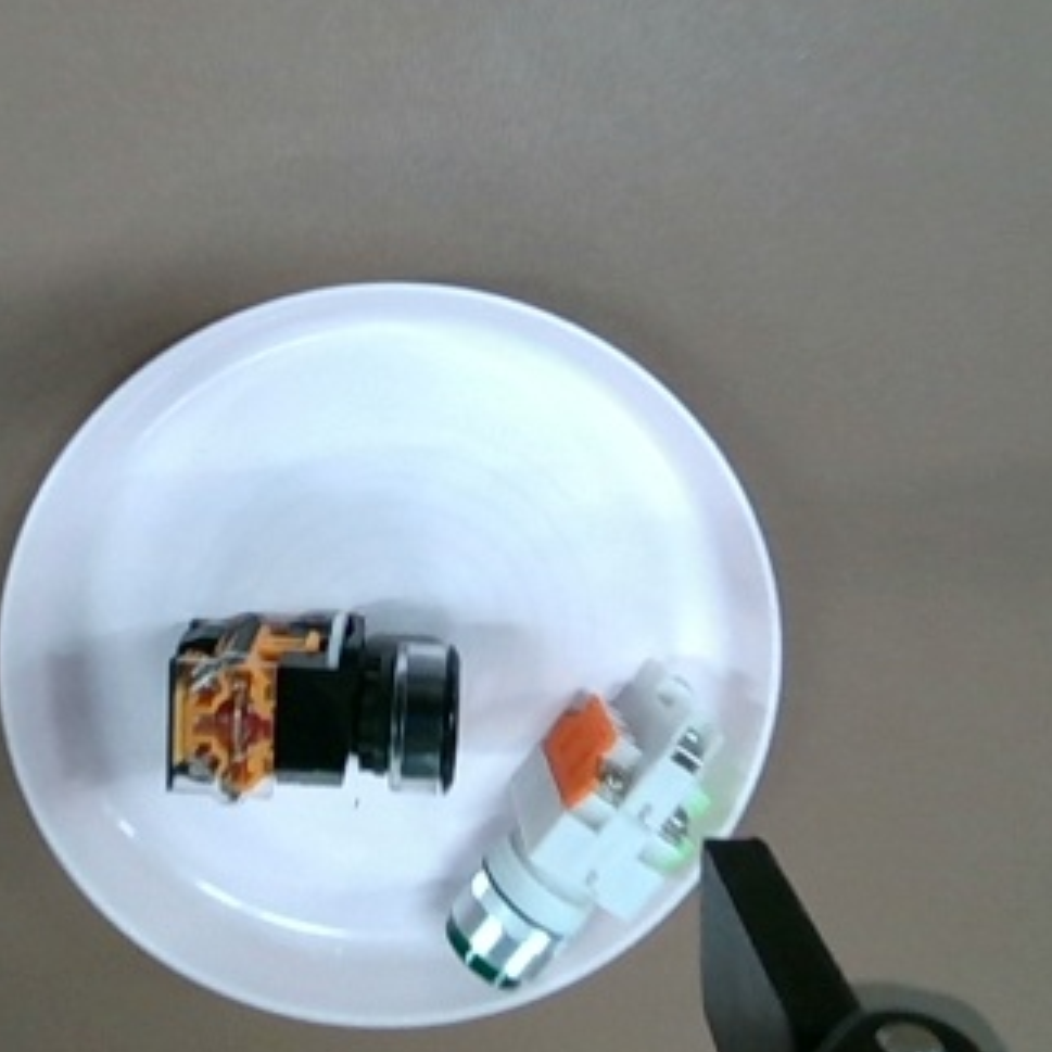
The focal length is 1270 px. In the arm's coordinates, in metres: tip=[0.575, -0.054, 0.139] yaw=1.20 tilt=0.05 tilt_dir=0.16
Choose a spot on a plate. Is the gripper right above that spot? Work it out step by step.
Plate: at (369, 438)
Where the gripper would land: (346, 555)
Error right in the image ≈ 0.007 m
Error up in the image ≈ 0.029 m
Image right, in the arm's axes = (cos(yaw), sin(yaw)) = (cos(1.20), sin(1.20)) = (0.362, 0.932)
Image up, in the arm's axes = (-sin(yaw), cos(yaw)) = (-0.932, 0.362)
Move = error right × image right + error up × image up = 0.007 × (0.362, 0.932) + 0.029 × (-0.932, 0.362) = (-0.024, 0.017) m
Goal = tip + move = (0.575, -0.054) + (-0.024, 0.017) = (0.551, -0.037) m
Length of the move = √((-0.024)² + 0.017²) = 0.029 m
Lined up (within 0.02 m)? 0.029 ≥ 0.02, so no
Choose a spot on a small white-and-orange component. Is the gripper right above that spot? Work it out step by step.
Small white-and-orange component: at (600, 825)
Where the gripper would land: (346, 555)
Error right in the image ≈ 0.057 m
Error up in the image ≈ -0.056 m
Image right, in the arm's axes = (cos(yaw), sin(yaw)) = (cos(1.20), sin(1.20)) = (0.362, 0.932)
Image up, in the arm's axes = (-sin(yaw), cos(yaw)) = (-0.932, 0.362)
Move = error right × image right + error up × image up = 0.057 × (0.362, 0.932) + (-0.056) × (-0.932, 0.362) = (0.073, 0.033) m
Goal = tip + move = (0.575, -0.054) + (0.073, 0.033) = (0.648, -0.021) m
Length of the move = √(0.073² + 0.033²) = 0.080 m
Lined up (within 0.02 m)? 0.080 ≥ 0.02, so no
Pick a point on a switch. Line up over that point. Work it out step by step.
Switch: at (301, 708)
Where the gripper would land: (346, 555)
Error right in the image ≈ -0.011 m
Error up in the image ≈ -0.028 m
Image right, in the arm's axes = (cos(yaw), sin(yaw)) = (cos(1.20), sin(1.20)) = (0.362, 0.932)
Image up, in the arm's axes = (-sin(yaw), cos(yaw)) = (-0.932, 0.362)
Move = error right × image right + error up × image up = -0.011 × (0.362, 0.932) + (-0.028) × (-0.932, 0.362) = (0.022, -0.020) m
Goal = tip + move = (0.575, -0.054) + (0.022, -0.020) = (0.597, -0.074) m
Length of the move = √(0.022² + (-0.020)²) = 0.030 m
Lined up to begin with (within 0.02 m)? 0.030 ≥ 0.02, so no
